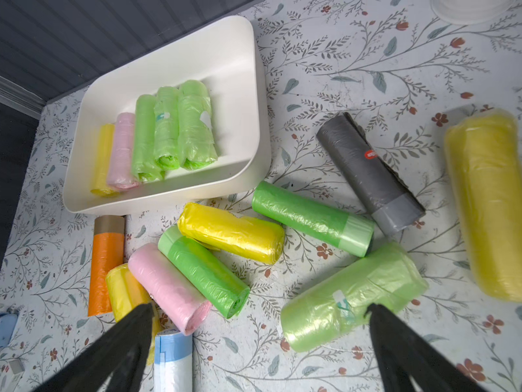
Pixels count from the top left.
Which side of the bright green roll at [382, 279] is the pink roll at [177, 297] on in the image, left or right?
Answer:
left
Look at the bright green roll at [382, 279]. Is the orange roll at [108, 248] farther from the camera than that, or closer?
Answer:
farther
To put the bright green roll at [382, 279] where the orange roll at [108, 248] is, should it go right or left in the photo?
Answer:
left
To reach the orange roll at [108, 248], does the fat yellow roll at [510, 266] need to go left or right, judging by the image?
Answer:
left
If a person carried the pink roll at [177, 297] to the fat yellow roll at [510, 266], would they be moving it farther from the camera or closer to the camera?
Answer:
closer
